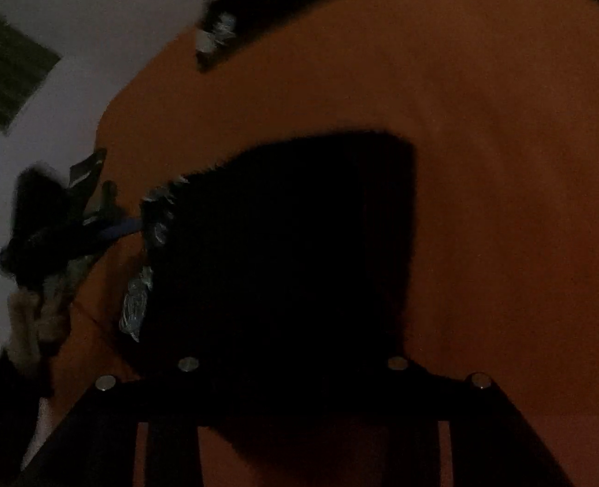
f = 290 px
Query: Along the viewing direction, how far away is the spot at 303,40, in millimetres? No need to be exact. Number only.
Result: 329
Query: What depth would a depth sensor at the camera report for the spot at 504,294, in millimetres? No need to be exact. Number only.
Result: 131
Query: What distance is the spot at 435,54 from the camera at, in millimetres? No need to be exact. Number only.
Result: 207
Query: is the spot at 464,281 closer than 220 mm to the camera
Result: yes
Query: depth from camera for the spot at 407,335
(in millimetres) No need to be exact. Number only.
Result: 155
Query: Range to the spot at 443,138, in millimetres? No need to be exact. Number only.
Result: 184
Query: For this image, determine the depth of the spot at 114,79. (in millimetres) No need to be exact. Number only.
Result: 1033
